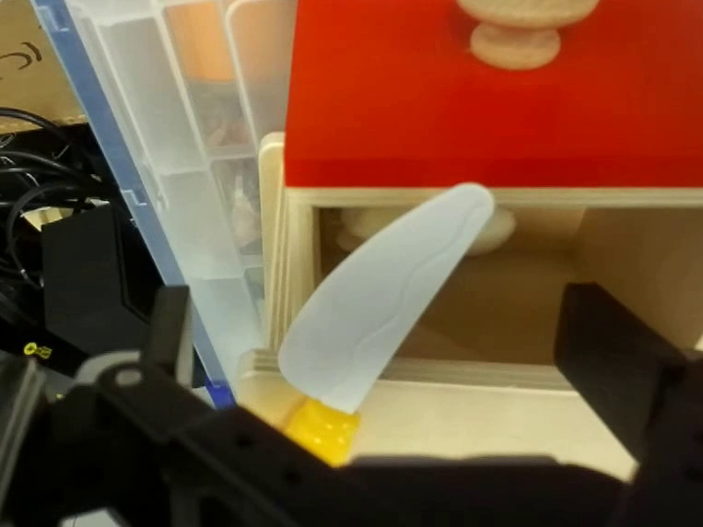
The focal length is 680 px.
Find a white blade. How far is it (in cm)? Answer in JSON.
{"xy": [366, 305], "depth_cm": 15.6}
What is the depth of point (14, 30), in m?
0.569
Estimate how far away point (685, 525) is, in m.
0.073
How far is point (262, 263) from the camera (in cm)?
33.2
